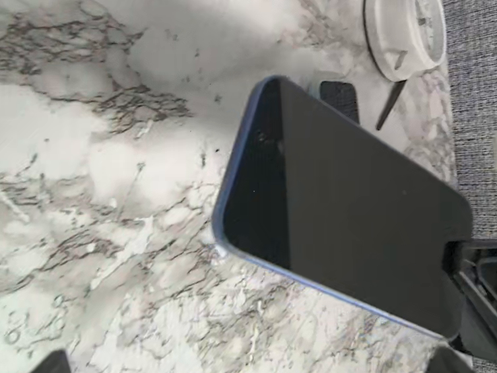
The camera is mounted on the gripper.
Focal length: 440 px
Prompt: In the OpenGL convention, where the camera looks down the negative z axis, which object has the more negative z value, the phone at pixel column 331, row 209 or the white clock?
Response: The white clock.

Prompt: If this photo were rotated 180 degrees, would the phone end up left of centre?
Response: Yes.

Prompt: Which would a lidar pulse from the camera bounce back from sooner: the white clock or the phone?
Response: The phone.

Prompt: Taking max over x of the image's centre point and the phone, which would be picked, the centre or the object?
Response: The object.

